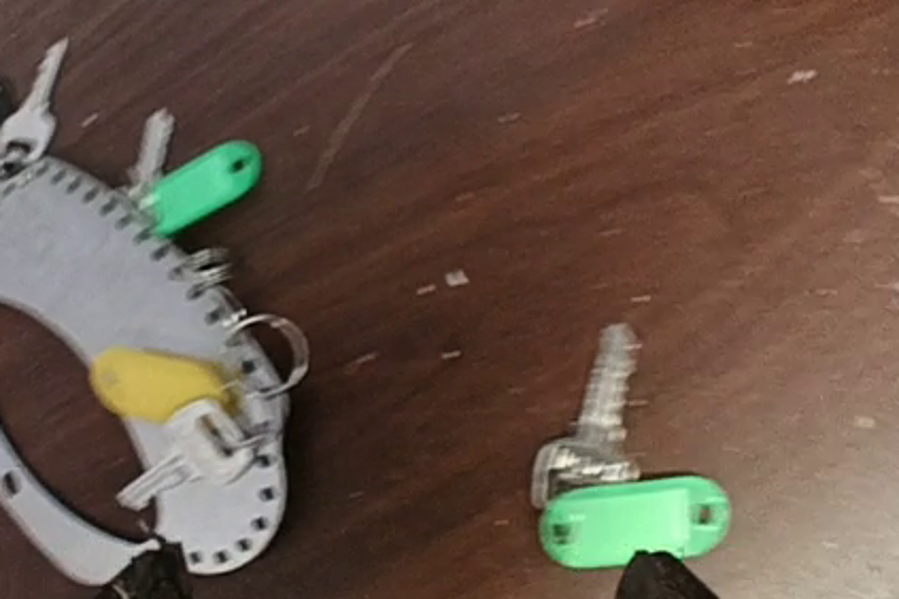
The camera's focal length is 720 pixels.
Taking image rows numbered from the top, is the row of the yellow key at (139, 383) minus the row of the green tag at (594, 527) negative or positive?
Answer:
Negative
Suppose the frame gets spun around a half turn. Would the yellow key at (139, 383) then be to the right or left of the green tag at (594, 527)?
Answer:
Right
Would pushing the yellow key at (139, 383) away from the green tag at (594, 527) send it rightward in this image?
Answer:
No
